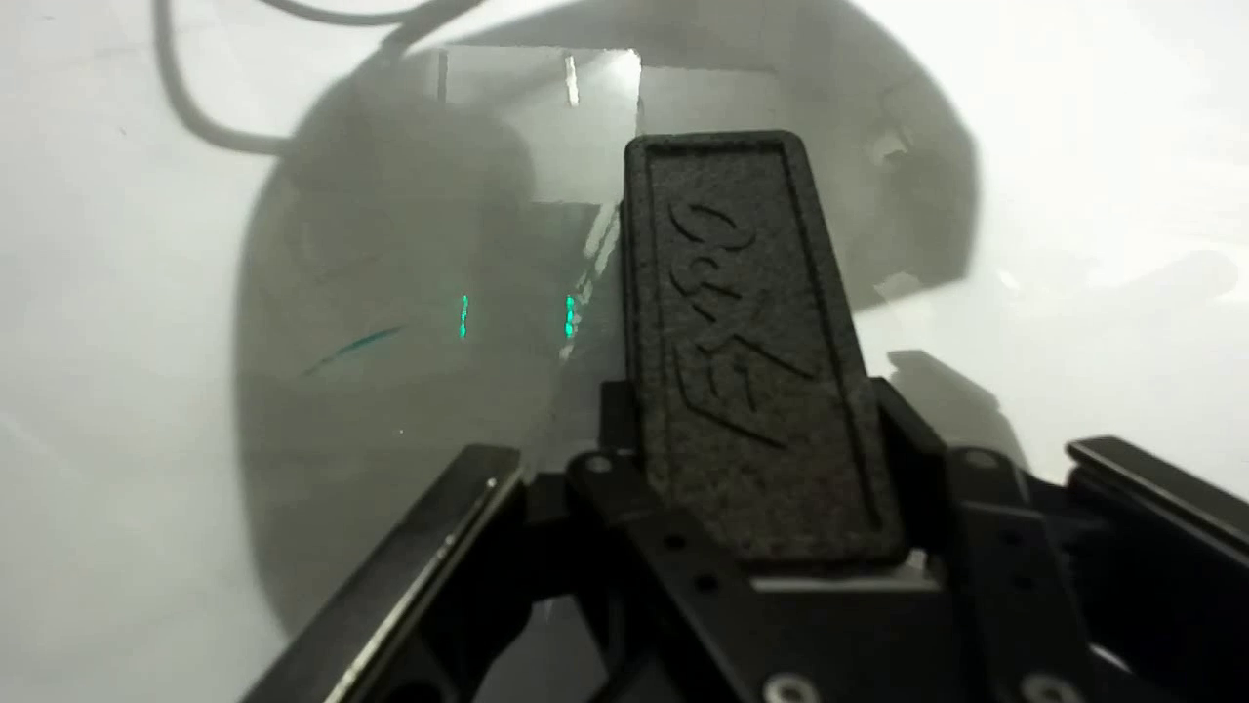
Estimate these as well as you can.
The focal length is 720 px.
[INFO] the black eraser width (real): 0.05 metres
[INFO] the black eraser depth: 0.15 metres
